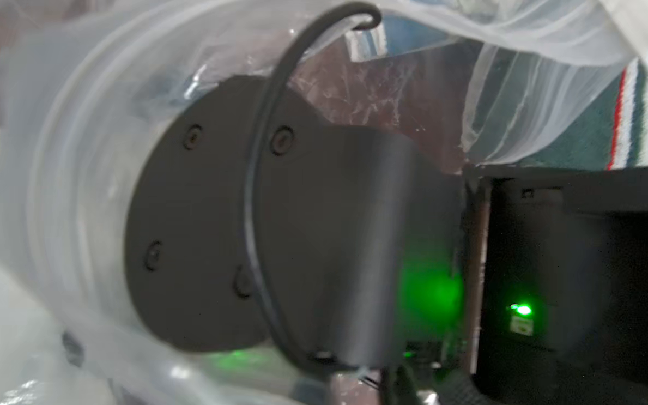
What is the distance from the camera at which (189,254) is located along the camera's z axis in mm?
90

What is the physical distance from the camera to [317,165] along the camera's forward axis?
7.9 cm

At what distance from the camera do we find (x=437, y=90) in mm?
273

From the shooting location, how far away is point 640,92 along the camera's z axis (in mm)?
236

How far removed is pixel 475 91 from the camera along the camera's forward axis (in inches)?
10.62

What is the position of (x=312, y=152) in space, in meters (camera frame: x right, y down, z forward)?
(-0.002, -0.011, 0.080)

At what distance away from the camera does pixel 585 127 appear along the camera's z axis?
240 millimetres

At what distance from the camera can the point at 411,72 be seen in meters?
0.275

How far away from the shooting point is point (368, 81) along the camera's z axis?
0.274 meters

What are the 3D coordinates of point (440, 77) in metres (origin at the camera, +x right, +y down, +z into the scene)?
(0.092, -0.093, 0.274)
